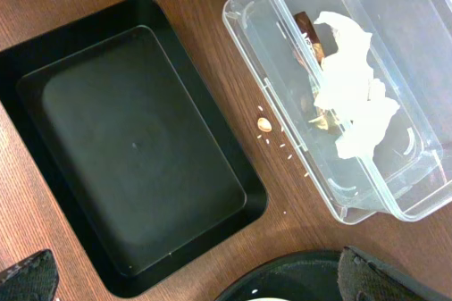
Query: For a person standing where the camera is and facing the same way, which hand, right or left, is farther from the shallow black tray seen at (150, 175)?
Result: Right
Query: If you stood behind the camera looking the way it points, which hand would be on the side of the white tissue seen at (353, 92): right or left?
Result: Right
